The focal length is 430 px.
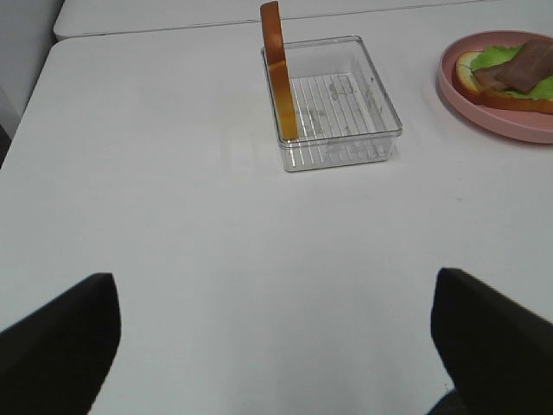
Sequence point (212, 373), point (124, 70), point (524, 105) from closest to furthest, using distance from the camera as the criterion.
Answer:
point (212, 373), point (524, 105), point (124, 70)

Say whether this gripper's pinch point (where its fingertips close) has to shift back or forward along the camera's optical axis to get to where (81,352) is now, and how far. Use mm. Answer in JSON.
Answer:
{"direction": "back", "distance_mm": 22}

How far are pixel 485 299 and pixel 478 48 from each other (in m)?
0.596

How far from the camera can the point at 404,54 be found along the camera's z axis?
2.059 ft

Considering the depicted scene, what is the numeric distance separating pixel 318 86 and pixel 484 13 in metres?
0.326

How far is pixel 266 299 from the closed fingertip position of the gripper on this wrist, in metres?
0.273

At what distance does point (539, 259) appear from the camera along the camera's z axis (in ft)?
1.320

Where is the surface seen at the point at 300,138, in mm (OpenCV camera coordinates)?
(31, -61, 521)

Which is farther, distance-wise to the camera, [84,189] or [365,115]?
[365,115]

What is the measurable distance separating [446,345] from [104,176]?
448 millimetres

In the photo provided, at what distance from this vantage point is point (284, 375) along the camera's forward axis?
0.342 meters

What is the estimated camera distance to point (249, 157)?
19.77 inches

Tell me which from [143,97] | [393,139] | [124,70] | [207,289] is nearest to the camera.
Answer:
[207,289]

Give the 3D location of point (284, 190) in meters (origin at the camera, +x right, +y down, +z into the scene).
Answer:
(0.011, 0.002, 0.467)

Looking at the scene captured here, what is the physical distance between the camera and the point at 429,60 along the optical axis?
2.016 feet

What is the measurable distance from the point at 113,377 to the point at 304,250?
19.6cm

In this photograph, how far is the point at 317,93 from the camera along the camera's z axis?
1.887 ft

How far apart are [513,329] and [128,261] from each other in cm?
38.3

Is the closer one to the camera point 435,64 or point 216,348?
point 216,348

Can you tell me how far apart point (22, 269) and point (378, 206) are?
358 millimetres

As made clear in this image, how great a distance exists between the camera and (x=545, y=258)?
40.3cm

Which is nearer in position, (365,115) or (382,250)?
(382,250)

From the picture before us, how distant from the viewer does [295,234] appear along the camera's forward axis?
42.9 centimetres

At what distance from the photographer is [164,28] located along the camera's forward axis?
2.272 ft

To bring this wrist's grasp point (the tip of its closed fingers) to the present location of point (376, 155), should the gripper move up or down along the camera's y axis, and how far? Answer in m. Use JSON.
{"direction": "up", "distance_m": 0.070}

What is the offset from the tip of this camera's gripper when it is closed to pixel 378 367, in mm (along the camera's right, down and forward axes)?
(83, 111, 223)

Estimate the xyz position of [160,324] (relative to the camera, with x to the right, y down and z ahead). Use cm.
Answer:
(-10.0, 11.8, 37.3)
